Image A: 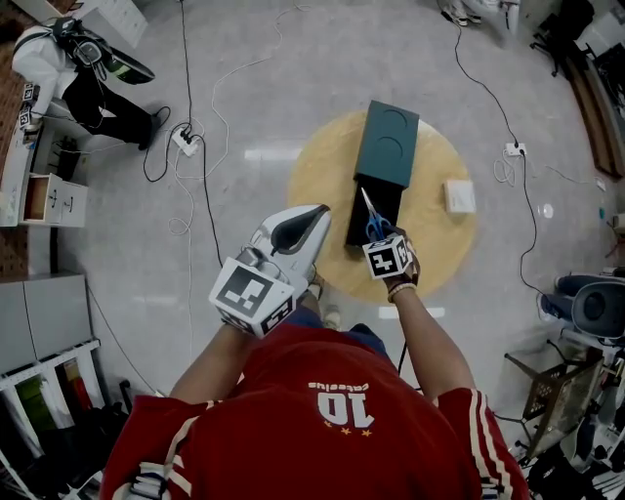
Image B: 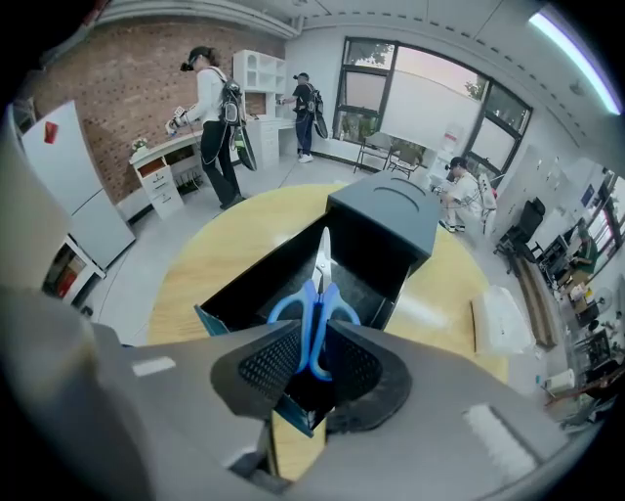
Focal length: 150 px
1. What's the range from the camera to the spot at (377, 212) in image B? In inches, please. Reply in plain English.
The z-distance from the camera to the spot at (377, 212) in image B is 7.1 inches.
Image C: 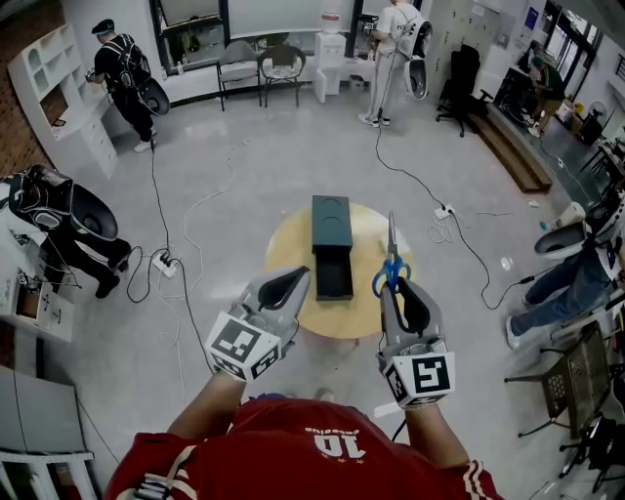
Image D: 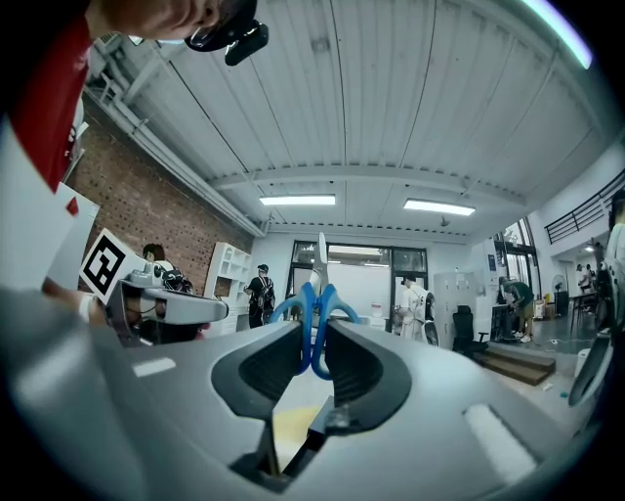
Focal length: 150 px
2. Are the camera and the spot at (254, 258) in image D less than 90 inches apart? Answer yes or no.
no
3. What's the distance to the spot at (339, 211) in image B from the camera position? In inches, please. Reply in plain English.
The depth at the spot at (339, 211) in image B is 7.5 inches.
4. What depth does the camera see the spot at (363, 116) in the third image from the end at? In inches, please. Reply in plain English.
The spot at (363, 116) in the third image from the end lies at roughly 87.2 inches from the camera.
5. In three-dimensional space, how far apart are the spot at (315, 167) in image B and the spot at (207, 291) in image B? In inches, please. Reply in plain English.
distance from the spot at (315, 167) in image B to the spot at (207, 291) in image B is roughly 105.3 inches
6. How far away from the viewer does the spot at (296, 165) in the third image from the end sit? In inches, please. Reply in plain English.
Relative to the camera, the spot at (296, 165) in the third image from the end sits at a depth of 94.5 inches.
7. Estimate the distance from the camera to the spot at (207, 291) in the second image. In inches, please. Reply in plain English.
The spot at (207, 291) in the second image has a depth from the camera of 6.3 inches.
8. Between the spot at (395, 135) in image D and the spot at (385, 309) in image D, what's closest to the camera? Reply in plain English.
Of the spot at (395, 135) in image D and the spot at (385, 309) in image D, the one in front from the camera's view is the spot at (395, 135) in image D.
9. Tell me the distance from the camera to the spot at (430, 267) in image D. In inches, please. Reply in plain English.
The spot at (430, 267) in image D sits 117.2 inches from the camera.
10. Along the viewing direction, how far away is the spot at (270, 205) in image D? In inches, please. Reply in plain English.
The camera sees the spot at (270, 205) in image D at a depth of 118.3 inches.
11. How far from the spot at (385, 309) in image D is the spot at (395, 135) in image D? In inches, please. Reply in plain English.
distance from the spot at (395, 135) in image D to the spot at (385, 309) in image D is roughly 132.3 inches
